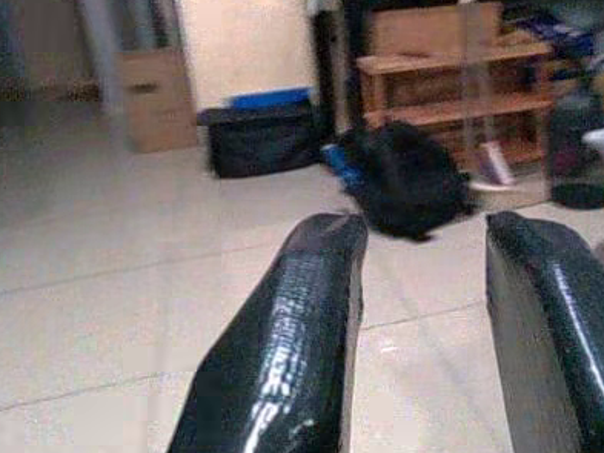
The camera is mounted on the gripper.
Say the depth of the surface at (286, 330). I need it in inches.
Approximately 2.6 in
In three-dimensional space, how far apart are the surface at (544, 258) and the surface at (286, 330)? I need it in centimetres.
Approximately 3.4 cm
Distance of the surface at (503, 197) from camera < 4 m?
Yep
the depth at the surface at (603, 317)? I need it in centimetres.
Approximately 6.4 cm
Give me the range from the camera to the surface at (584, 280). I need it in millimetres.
Approximately 71 mm
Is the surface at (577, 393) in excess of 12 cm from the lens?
Nope
